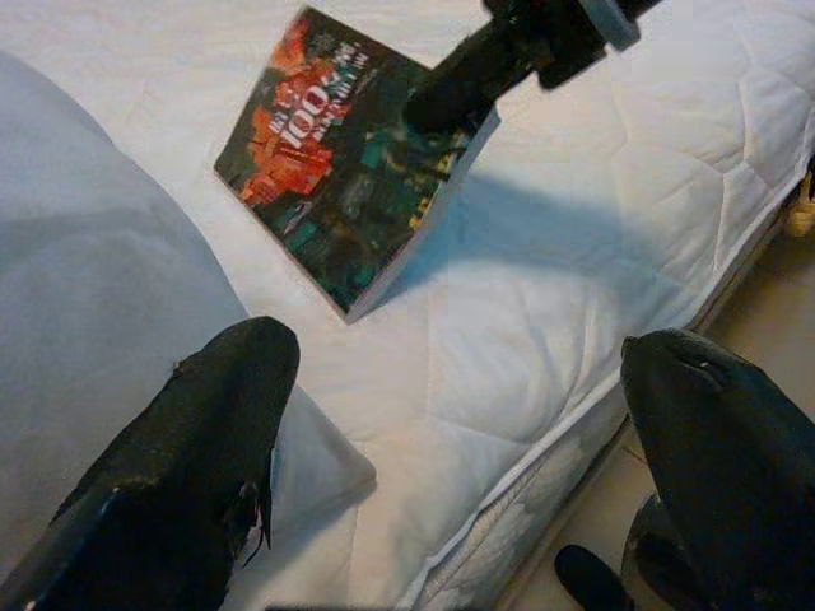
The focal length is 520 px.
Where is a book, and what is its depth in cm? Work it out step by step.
Pixel: (347, 185)
Opposite edges: (281, 245), (406, 58)
Size in the image = sqrt((406 - 281)**2 + (245 - 58)**2) = 225 px
Real size ~ 14.9 cm
Depth = focal length * real size / size in the image = 520 * 14.9 / 225 = 34.4 cm
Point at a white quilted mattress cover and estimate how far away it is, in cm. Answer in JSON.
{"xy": [604, 213], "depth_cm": 40.4}
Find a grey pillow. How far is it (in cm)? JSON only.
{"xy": [115, 287], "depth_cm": 15.7}
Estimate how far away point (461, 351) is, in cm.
32.9
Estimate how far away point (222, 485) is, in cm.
7.1
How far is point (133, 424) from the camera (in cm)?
6.7
